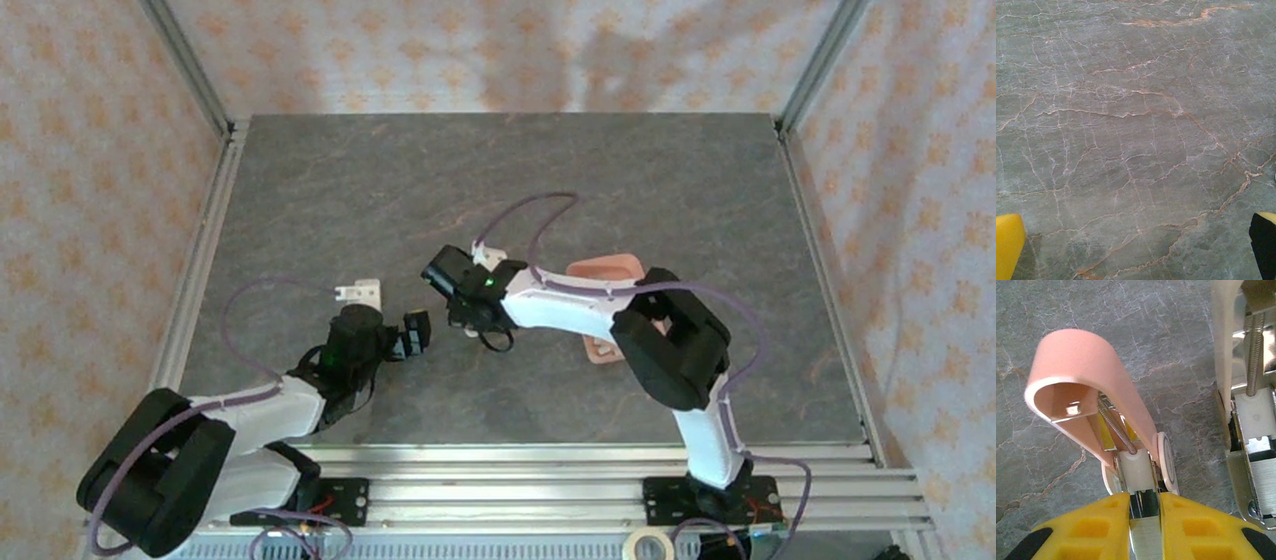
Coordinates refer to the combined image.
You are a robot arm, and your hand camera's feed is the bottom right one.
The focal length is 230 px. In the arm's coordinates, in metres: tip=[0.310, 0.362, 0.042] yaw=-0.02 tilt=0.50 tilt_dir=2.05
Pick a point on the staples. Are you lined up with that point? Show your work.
Staples: at (1145, 545)
Where the gripper would land: (1147, 503)
Offset right in the picture ≈ -0.001 m
Offset up in the picture ≈ -0.016 m
Picture right, in the arm's axes = (cos(yaw), sin(yaw)) = (cos(-0.02), sin(-0.02)) = (1.000, -0.020)
Picture up, in the arm's axes = (-sin(yaw), cos(yaw)) = (0.020, 1.000)
Move = offset right * picture right + offset up * picture up = -0.001 * (1.000, -0.020) + (-0.016) * (0.020, 1.000) = (-0.001, -0.016) m
Target = tip + move = (0.310, 0.362) + (-0.001, -0.016) = (0.309, 0.346) m
Distance to move = sqrt((-0.001)^2 + (-0.016)^2) = 0.016 m
Lined up (within 0.02 m)? 0.016 < 0.02, so yes
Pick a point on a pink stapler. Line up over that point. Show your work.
Pink stapler: at (1092, 367)
Where the gripper would land: (1147, 503)
Offset right in the picture ≈ -0.002 m
Offset up in the picture ≈ 0.047 m
Picture right, in the arm's axes = (cos(yaw), sin(yaw)) = (cos(-0.02), sin(-0.02)) = (1.000, -0.020)
Picture up, in the arm's axes = (-sin(yaw), cos(yaw)) = (0.020, 1.000)
Move = offset right * picture right + offset up * picture up = -0.002 * (1.000, -0.020) + 0.047 * (0.020, 1.000) = (-0.001, 0.047) m
Target = tip + move = (0.310, 0.362) + (-0.001, 0.047) = (0.309, 0.409) m
Distance to move = sqrt((-0.001)^2 + 0.047^2) = 0.047 m
Already lined up (within 0.02 m)? 0.047 >= 0.02, so no
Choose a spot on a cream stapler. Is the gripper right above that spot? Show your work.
Cream stapler: at (1223, 350)
Where the gripper would land: (1147, 503)
Offset right in the picture ≈ 0.028 m
Offset up in the picture ≈ 0.054 m
Picture right, in the arm's axes = (cos(yaw), sin(yaw)) = (cos(-0.02), sin(-0.02)) = (1.000, -0.020)
Picture up, in the arm's axes = (-sin(yaw), cos(yaw)) = (0.020, 1.000)
Move = offset right * picture right + offset up * picture up = 0.028 * (1.000, -0.020) + 0.054 * (0.020, 1.000) = (0.029, 0.053) m
Target = tip + move = (0.310, 0.362) + (0.029, 0.053) = (0.339, 0.415) m
Distance to move = sqrt(0.029^2 + 0.053^2) = 0.060 m
Lined up (within 0.02 m)? 0.060 >= 0.02, so no
